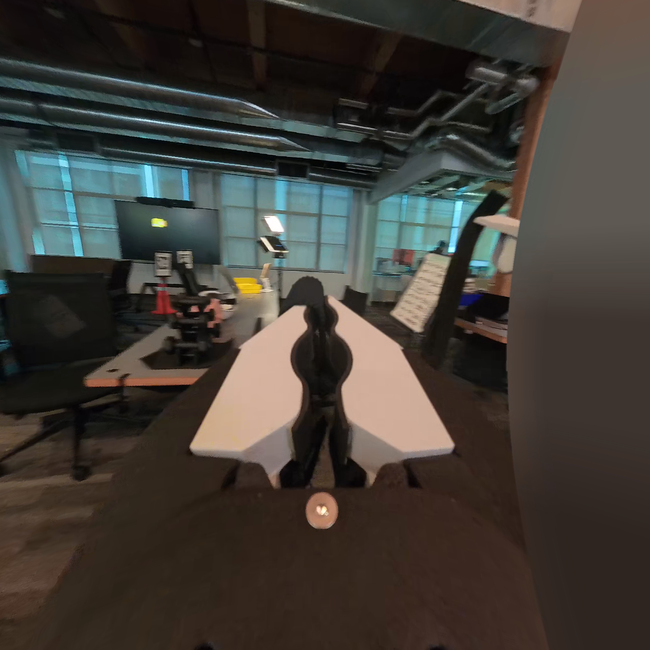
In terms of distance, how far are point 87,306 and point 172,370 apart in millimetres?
1055

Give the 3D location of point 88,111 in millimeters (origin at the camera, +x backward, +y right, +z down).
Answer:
(-3598, -3120, -2812)

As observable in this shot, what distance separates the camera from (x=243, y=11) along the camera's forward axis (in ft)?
8.874

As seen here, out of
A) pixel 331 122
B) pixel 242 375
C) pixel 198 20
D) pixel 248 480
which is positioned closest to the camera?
pixel 248 480

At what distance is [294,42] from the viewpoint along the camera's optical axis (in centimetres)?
299.8

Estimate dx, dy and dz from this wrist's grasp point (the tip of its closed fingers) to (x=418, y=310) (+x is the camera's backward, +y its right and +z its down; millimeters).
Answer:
(-976, 389, -43)

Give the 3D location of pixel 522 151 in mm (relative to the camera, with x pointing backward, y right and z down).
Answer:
(-2476, 1790, -1572)

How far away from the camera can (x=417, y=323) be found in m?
1.101

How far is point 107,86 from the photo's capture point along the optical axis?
10.006 feet

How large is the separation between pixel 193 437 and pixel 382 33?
3806mm

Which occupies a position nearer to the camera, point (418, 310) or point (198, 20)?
point (418, 310)

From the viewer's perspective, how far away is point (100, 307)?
67.80 inches

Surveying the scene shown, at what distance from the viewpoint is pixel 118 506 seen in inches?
2.12

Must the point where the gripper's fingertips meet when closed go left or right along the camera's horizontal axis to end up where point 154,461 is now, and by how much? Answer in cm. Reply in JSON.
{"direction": "left", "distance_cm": 3.9}

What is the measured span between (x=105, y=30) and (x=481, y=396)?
5.617 meters

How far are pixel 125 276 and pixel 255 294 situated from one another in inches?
70.98

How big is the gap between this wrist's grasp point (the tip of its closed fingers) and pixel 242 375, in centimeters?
7.9

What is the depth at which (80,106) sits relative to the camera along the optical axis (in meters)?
3.573

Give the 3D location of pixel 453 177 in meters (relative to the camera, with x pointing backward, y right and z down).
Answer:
(-4.864, 2.298, -2.630)

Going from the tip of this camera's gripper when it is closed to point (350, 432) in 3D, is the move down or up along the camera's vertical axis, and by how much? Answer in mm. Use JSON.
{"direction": "down", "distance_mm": 43}

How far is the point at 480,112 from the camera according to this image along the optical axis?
131.63 inches

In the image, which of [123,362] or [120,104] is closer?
[123,362]

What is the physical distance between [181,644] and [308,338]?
0.252ft

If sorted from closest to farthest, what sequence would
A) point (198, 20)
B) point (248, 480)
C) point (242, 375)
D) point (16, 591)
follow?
point (248, 480)
point (242, 375)
point (16, 591)
point (198, 20)

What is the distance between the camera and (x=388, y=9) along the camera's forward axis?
1598 mm

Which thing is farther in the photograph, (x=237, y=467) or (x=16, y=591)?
(x=16, y=591)

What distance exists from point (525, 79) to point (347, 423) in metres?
3.224
